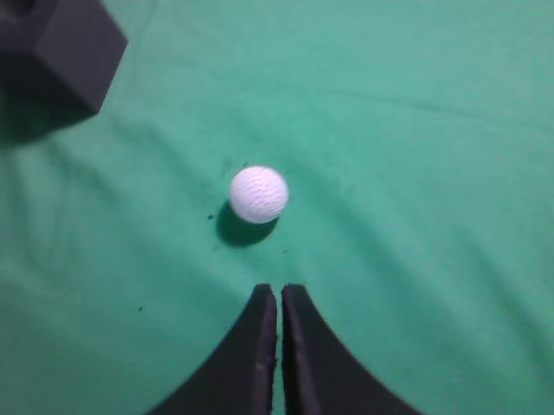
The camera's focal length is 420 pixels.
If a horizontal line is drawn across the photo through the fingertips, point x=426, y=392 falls below it.
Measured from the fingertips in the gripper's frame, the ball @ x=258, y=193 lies 0.8 cm left, 4.2 cm down and 15.3 cm forward.
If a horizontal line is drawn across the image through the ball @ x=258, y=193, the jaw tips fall below it.
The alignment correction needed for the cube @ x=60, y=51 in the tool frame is 13.9 cm left and 4.1 cm up.
